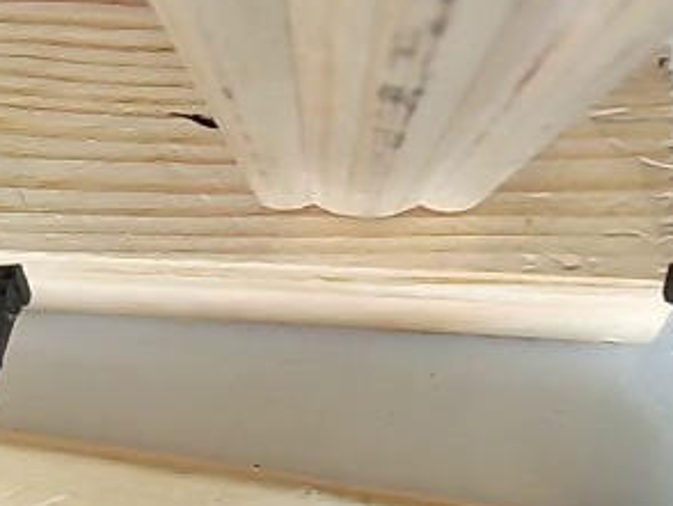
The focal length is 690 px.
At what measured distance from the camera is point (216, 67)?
72 mm

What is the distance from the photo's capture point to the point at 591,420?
128 millimetres

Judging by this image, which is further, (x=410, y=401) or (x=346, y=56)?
(x=410, y=401)

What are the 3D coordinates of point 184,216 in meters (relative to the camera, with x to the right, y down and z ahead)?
(-0.026, -0.006, 0.119)

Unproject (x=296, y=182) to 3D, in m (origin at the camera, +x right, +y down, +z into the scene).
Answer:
(-0.006, -0.010, 0.101)

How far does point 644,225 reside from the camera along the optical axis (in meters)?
0.108

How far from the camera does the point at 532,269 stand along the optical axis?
0.108 meters

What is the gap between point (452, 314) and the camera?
12.5 centimetres

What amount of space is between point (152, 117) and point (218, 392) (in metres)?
0.056

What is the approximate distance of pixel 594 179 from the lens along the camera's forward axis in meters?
0.111

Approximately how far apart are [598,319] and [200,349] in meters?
0.077

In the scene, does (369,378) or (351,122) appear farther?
(369,378)

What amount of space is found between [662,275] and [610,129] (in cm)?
2.5

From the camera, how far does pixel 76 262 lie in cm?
12.1

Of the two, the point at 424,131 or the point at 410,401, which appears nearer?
the point at 424,131

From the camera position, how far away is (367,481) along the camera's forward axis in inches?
5.14

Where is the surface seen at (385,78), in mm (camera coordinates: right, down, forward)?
(5, -17, 68)

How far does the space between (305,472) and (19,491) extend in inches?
1.96

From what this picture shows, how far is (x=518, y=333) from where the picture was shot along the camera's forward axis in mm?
130

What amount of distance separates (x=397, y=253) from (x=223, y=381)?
0.167ft

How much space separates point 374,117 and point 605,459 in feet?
0.276
